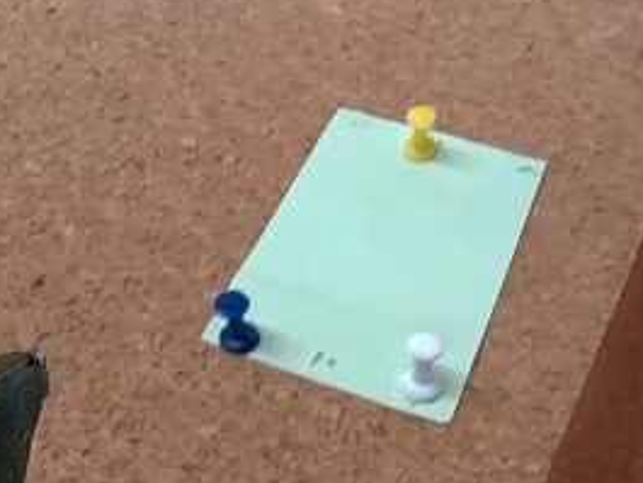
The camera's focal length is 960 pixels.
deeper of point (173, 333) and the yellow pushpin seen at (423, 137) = The yellow pushpin seen at (423, 137)
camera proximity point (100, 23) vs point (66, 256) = Point (66, 256)
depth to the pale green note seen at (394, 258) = 0.200 m
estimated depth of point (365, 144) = 0.224 m
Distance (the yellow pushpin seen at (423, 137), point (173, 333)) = 0.074 m
